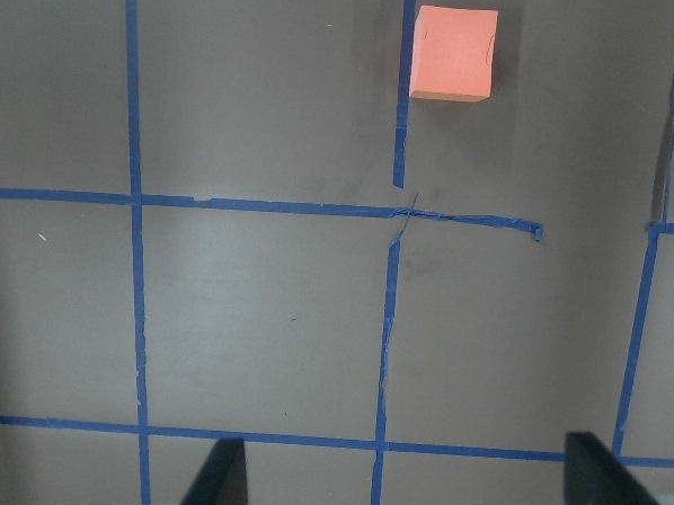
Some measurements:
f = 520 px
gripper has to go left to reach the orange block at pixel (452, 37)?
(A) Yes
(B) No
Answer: B
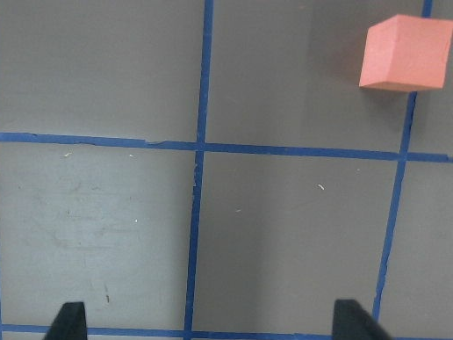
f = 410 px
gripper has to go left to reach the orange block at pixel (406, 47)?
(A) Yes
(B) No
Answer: B
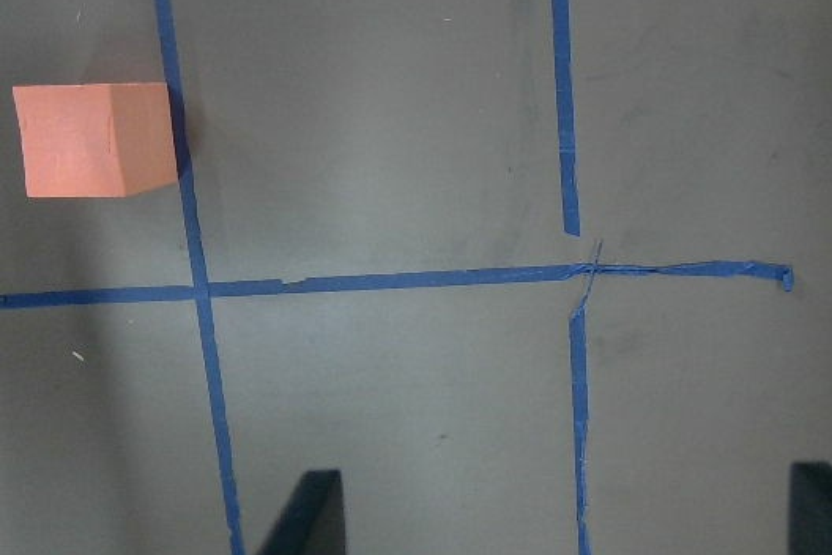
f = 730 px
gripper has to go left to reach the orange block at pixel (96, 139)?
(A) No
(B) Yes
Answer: B
